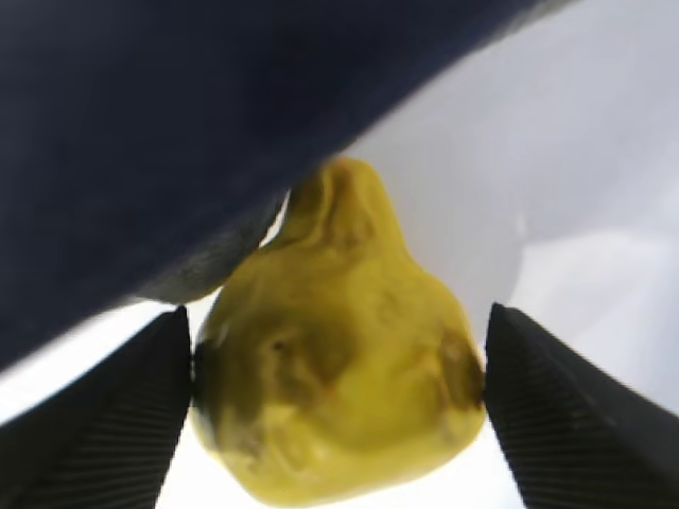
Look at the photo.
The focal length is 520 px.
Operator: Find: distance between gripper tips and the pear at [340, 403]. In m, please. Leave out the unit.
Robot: 0.018
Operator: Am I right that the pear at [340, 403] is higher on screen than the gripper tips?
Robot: no
